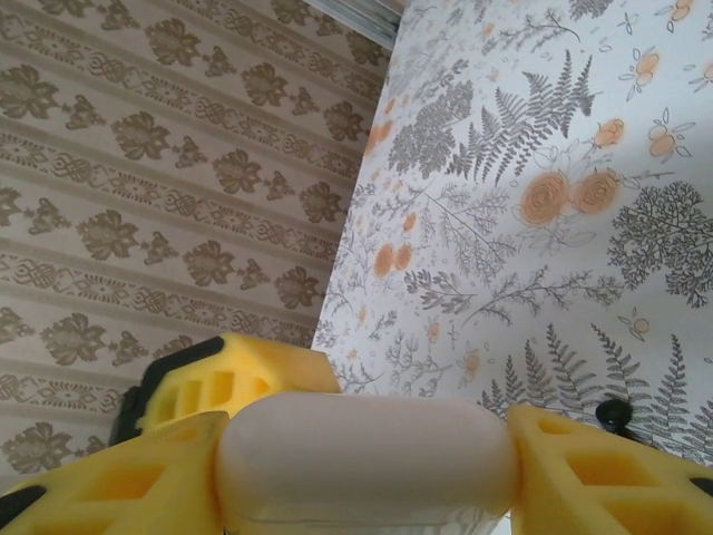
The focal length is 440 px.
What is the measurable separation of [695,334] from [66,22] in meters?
0.724

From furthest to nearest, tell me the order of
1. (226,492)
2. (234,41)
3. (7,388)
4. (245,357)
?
(234,41), (7,388), (245,357), (226,492)

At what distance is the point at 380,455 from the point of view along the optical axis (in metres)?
0.072

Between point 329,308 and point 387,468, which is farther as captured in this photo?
point 329,308

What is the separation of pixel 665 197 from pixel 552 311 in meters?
0.090

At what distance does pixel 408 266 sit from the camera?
44.4 cm

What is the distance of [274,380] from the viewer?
106mm

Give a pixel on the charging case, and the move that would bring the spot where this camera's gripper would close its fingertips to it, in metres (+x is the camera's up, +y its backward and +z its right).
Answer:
[368,457], offset (0.004, 0.022, 0.000)

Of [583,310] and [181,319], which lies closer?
[583,310]

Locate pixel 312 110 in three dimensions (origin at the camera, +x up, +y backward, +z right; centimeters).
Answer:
(25.0, -69.6, -7.6)

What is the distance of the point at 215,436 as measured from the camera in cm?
8.2

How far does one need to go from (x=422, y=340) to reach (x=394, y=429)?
0.319 metres

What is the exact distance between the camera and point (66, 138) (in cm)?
55.2

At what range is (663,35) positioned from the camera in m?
0.259

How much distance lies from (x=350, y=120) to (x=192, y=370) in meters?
0.657

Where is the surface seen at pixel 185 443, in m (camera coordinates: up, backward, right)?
(-0.031, -0.077, -0.031)

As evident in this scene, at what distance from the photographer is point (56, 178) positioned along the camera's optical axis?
0.548 meters

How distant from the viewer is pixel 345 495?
7.0cm
